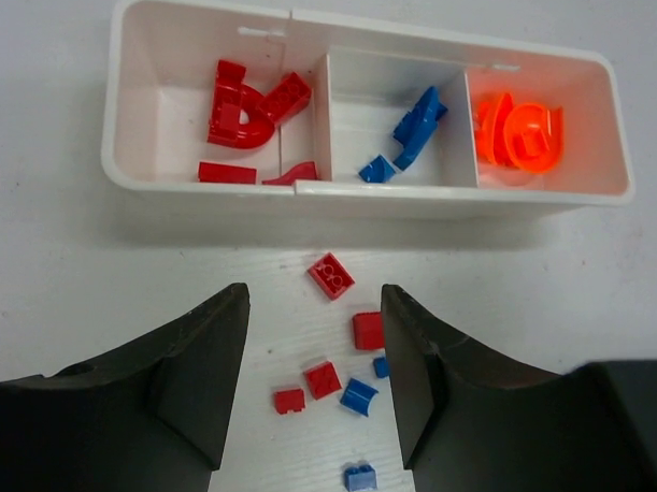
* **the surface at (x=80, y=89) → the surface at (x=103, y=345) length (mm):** 146
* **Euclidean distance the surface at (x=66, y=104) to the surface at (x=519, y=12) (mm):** 332
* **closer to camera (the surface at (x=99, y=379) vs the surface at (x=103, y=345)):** surface at (x=99, y=379)
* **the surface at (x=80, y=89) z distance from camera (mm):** 242
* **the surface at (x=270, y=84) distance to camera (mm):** 260
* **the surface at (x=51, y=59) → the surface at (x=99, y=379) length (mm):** 250
